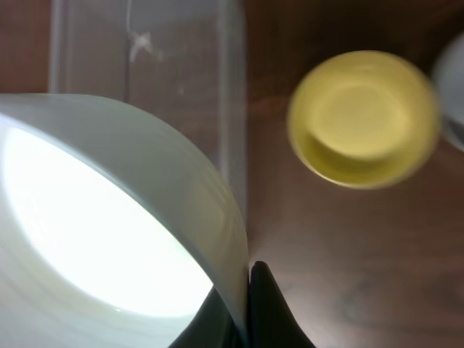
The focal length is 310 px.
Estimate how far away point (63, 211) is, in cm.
13.4
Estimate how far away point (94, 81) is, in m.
0.341
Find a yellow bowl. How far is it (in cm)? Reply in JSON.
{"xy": [364, 119], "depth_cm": 31.0}
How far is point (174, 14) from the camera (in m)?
0.389
